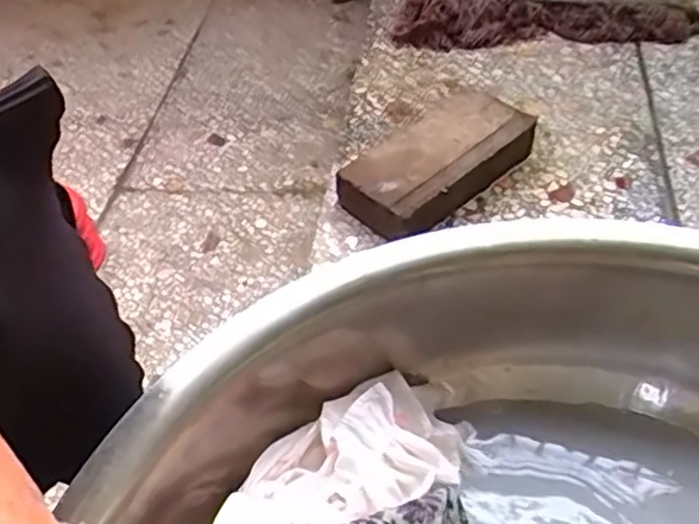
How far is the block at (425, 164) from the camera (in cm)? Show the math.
Endpoints: (356, 220), (513, 107)
True span ≈ 21.6 cm
Span in the image = √((513 − 356)² + (220 − 107)²) = 193 px
Focal length ≈ 670 px
Depth = focal length × true span ÷ span in the image = 670 × 21.6 ÷ 193 = 75.0 cm
